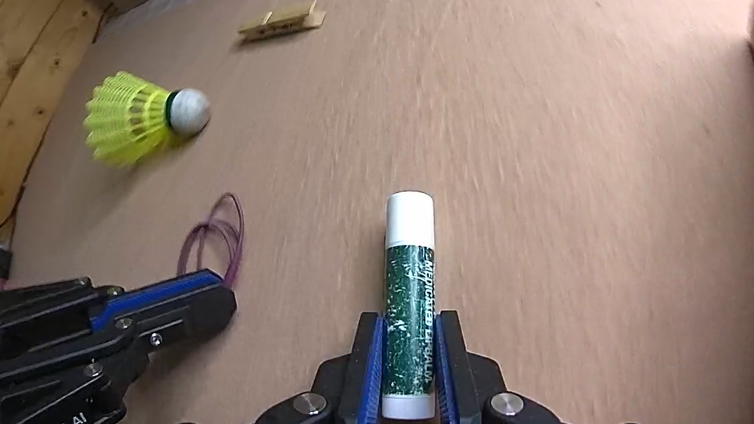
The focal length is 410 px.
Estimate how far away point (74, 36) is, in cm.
42.3
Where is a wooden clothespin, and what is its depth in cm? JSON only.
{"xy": [282, 23], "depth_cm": 20.8}
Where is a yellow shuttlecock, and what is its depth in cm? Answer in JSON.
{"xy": [142, 123], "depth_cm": 20.2}
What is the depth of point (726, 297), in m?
0.097
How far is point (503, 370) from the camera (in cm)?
11.8
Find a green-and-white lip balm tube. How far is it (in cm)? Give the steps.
Location: (409, 290)
Edges: (385, 305), (435, 305)
Size in pixels = 435 − 385 = 50 px
True size ≈ 1.5 cm
Distance = focal length × true size / size in pixels = 410 × 1.5 / 50 = 12.3 cm
